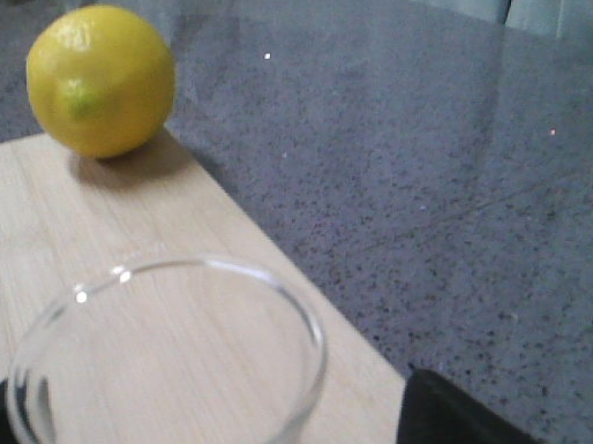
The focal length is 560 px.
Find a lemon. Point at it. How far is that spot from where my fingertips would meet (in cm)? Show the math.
Where the fingertips would meet: pixel (231, 410), depth: about 11.7 cm
Lemon: pixel (102, 65), depth: about 22.6 cm
Ahead = object depth - fingertip depth = 22.6 - 11.7 = 10.9 cm
Right of the fingertips: about -5.1 cm
Down from the fingertips: about -10.8 cm
Total distance = sqrt(ahead^2 + right^2 + down^2) = sqrt(10.9^2 + (-5.1)^2 + (-10.8)^2) = 16.2 cm
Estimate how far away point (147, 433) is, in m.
0.147
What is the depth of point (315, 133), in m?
0.332
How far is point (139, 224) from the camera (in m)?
0.228
